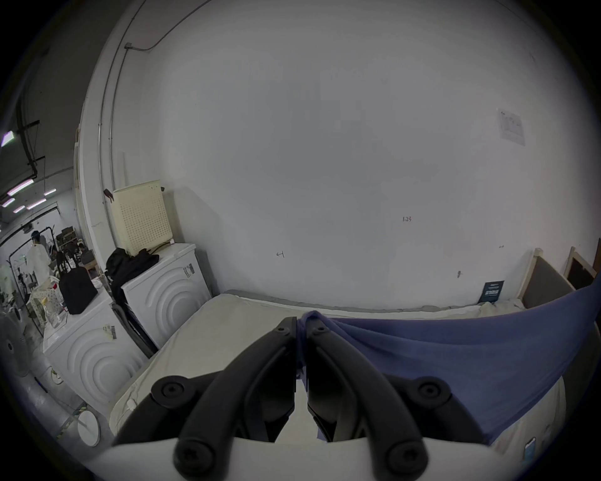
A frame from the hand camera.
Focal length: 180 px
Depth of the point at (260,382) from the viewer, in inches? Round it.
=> 2 inches
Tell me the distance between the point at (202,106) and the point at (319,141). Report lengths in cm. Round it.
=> 82 centimetres
